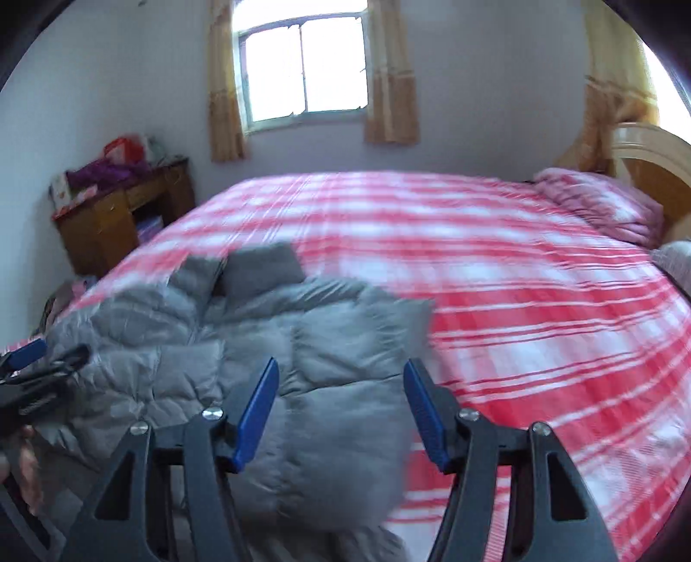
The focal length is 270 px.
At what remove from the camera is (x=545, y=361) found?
21.1 centimetres

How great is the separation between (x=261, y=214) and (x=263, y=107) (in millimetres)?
1667

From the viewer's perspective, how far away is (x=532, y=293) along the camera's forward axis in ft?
1.006

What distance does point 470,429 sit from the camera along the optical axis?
0.065 meters

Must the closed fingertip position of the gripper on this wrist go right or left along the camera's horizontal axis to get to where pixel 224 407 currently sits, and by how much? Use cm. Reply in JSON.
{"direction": "left", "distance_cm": 3.9}

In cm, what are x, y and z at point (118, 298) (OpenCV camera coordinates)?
(-31.4, 0.2, 28.6)

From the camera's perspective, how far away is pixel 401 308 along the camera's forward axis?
9.17 inches

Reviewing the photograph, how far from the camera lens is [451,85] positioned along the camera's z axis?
133.6 centimetres

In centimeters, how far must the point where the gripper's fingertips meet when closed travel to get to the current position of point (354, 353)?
7.8

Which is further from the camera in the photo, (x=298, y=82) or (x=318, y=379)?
(x=298, y=82)

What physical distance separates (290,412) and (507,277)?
1.168 feet

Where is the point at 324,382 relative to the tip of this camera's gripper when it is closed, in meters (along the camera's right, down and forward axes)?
(-0.011, 0.029, 0.066)

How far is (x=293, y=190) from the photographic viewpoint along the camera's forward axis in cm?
91.1

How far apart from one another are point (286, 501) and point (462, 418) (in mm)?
119

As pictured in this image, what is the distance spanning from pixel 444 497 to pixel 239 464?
0.156 meters

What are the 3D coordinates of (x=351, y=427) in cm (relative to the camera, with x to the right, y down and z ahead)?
(0.9, 8.4, 15.6)

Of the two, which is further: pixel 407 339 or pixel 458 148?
pixel 458 148

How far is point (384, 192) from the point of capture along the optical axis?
0.797 metres

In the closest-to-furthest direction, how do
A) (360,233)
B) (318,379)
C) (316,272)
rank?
(318,379) < (316,272) < (360,233)

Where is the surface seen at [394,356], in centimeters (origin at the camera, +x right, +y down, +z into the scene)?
(4.4, 4.5, 19.5)

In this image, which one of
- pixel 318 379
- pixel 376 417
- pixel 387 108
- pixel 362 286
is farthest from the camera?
pixel 387 108

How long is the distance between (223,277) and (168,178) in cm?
189.8

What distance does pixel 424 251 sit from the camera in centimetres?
42.9

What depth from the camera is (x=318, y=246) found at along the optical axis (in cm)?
47.2

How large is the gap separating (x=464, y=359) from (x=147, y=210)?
219.2 cm

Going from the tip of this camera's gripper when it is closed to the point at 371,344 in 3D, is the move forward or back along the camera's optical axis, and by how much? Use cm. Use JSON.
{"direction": "forward", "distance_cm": 7.9}

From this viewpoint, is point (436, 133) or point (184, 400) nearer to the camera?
point (184, 400)
